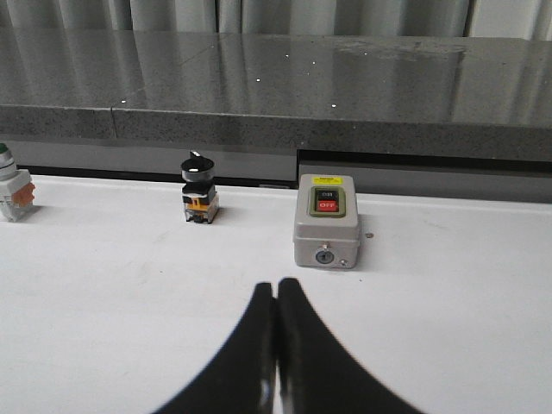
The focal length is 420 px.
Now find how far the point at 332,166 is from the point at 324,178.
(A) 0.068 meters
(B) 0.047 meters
(A) 0.068 meters
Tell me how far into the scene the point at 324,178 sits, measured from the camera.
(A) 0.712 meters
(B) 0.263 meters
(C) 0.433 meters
(C) 0.433 meters
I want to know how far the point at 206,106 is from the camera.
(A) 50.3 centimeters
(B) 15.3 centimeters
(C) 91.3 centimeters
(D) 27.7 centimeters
(A) 50.3 centimeters
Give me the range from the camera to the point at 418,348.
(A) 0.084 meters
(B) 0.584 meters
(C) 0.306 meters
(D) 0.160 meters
(C) 0.306 meters
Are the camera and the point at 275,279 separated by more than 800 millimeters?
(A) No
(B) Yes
(A) No
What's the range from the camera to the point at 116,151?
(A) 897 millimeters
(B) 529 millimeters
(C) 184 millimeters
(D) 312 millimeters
(B) 529 millimeters
